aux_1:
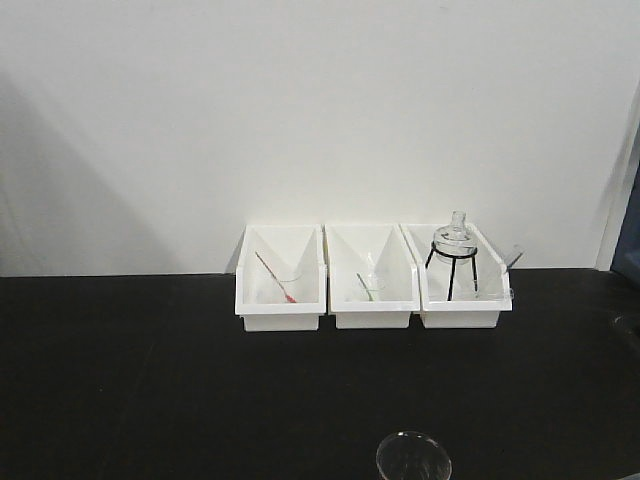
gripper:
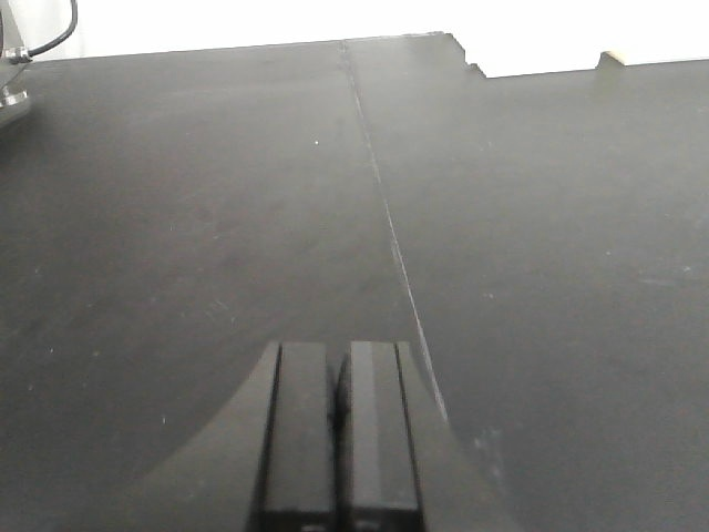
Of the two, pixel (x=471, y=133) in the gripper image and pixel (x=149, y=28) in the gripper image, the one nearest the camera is pixel (x=471, y=133) in the gripper image.
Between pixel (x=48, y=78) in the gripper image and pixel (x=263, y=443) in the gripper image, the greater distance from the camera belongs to pixel (x=48, y=78) in the gripper image.
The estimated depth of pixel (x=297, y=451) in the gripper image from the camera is 3.2 in.
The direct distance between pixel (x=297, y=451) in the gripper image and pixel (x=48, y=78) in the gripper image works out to 30.8 in.
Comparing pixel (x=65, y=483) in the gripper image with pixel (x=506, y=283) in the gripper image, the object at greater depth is pixel (x=506, y=283) in the gripper image.
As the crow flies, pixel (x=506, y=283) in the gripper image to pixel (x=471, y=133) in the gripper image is 8.5 in.
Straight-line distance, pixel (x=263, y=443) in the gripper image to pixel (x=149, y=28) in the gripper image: 31.4 in.
